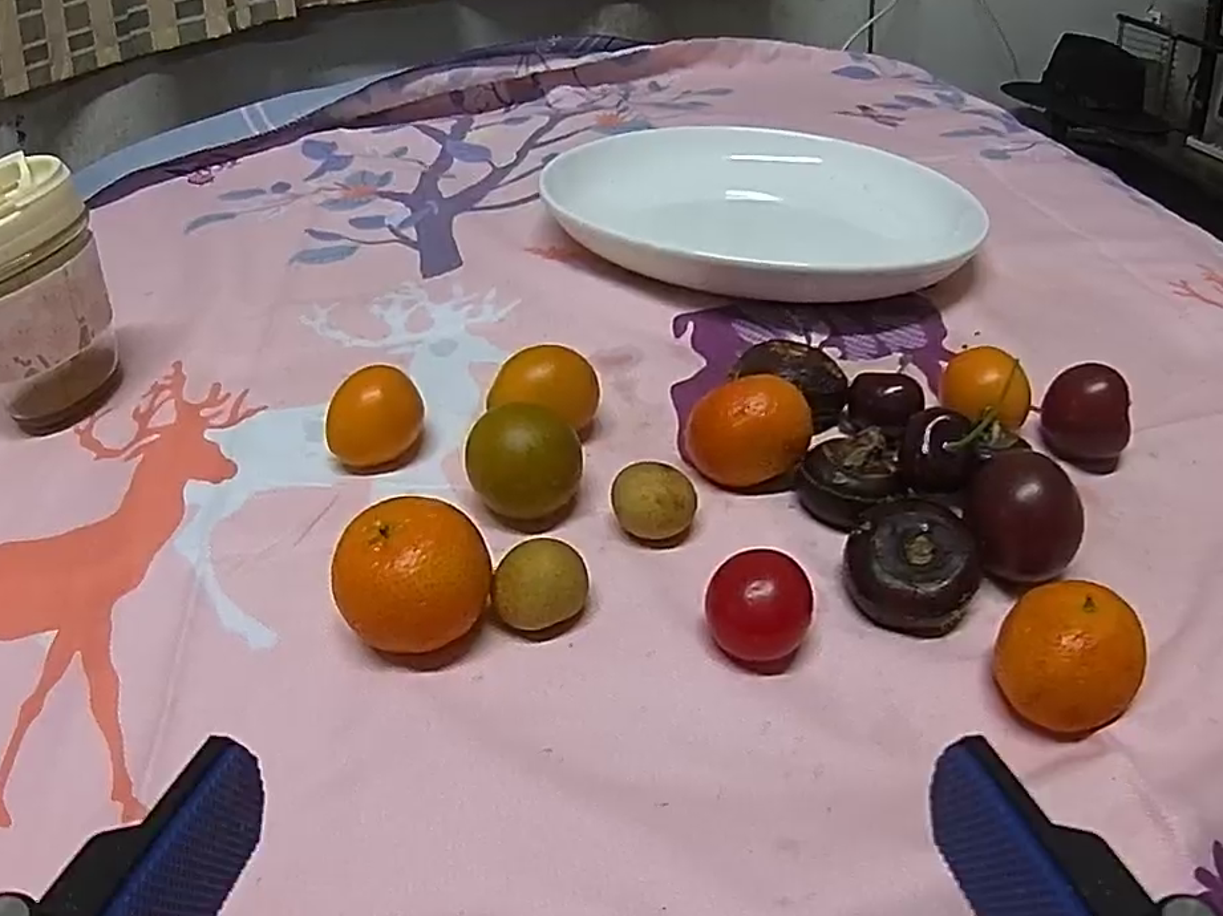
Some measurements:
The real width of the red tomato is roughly 0.03 m.
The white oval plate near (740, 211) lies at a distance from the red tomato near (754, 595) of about 0.33 m.
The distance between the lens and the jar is 0.27 m.
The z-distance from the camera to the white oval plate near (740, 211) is 0.47 m.
